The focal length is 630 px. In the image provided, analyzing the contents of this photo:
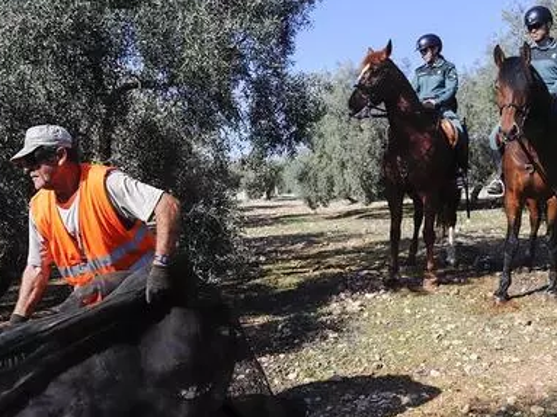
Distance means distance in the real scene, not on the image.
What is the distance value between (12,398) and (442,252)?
1195cm

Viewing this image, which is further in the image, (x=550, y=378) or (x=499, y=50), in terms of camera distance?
(x=499, y=50)

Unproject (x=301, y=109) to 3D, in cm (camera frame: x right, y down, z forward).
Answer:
(44, -197, 1264)

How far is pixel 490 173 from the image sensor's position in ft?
127

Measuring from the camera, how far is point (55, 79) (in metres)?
9.40

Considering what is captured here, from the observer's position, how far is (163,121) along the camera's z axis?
37.0ft

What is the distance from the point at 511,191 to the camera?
29.5 feet

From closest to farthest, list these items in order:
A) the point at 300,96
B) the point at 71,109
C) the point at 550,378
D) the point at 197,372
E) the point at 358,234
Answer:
1. the point at 197,372
2. the point at 550,378
3. the point at 71,109
4. the point at 300,96
5. the point at 358,234

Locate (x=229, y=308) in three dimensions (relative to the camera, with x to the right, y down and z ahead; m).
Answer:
(-0.36, 0.72, 4.50)

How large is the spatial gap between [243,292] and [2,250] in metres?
4.51

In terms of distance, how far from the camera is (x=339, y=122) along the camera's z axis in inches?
1574

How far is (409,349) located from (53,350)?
4720 millimetres

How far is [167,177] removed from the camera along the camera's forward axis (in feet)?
37.3

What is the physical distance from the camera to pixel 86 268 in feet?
14.7

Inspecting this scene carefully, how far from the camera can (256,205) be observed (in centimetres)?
7211

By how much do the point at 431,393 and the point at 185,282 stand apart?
116 inches

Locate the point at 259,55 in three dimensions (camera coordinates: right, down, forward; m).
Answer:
(-0.35, -2.71, 11.19)

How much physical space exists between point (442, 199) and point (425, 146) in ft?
5.37

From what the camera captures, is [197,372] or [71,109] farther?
[71,109]

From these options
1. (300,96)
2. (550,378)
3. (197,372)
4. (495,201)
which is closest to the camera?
(197,372)

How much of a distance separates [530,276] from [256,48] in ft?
19.2

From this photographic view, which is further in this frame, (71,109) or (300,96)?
(300,96)

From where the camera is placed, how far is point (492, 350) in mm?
6931
